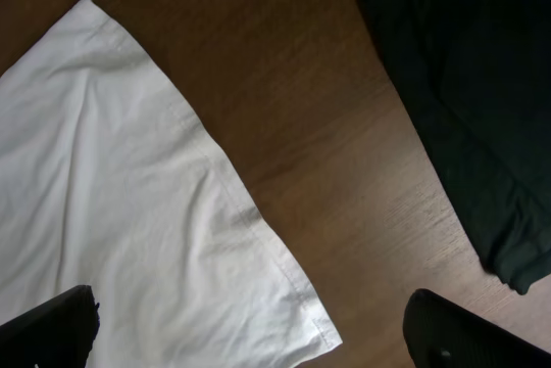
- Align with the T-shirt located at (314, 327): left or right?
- Right
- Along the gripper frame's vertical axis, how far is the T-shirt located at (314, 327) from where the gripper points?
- Down: 244 millimetres
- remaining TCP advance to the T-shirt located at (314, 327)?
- Roughly 210 millimetres
